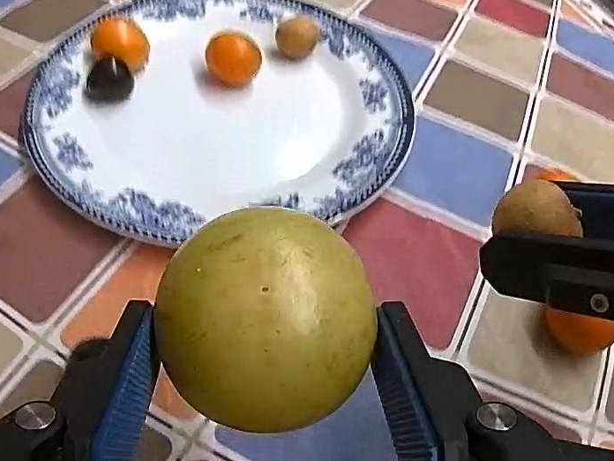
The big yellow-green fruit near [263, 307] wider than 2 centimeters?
yes
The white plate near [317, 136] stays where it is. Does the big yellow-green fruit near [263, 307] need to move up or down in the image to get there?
up
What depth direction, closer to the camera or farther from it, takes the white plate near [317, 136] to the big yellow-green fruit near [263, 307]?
closer
